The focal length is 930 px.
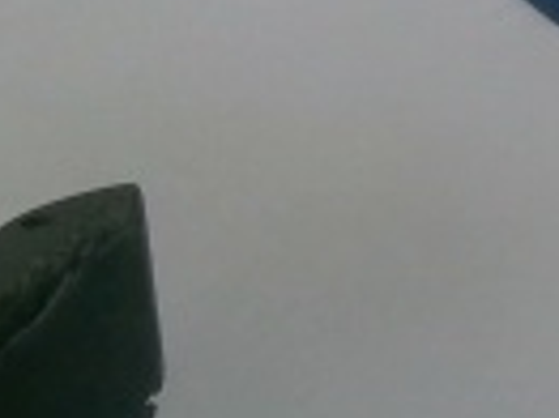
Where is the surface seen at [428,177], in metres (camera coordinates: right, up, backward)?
(0.034, 0.007, -0.206)

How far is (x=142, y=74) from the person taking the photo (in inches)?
9.68

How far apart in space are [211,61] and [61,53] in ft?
0.130

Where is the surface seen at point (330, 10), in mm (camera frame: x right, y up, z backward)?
(15, 55, -259)

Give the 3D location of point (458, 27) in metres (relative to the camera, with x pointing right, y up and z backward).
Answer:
(0.048, 0.049, -0.246)

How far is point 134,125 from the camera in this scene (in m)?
0.231

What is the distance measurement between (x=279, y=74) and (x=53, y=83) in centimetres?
5.6

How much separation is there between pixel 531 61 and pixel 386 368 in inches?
3.98

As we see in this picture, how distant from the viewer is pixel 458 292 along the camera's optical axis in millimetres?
182

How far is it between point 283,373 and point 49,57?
12.1 cm

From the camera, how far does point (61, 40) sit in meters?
0.261

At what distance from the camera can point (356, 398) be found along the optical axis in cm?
16.8

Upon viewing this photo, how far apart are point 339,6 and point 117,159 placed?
0.078 metres

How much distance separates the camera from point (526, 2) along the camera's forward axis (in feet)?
0.825

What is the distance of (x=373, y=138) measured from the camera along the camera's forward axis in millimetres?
218

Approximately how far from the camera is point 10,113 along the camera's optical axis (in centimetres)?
24.0

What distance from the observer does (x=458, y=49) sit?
0.786ft
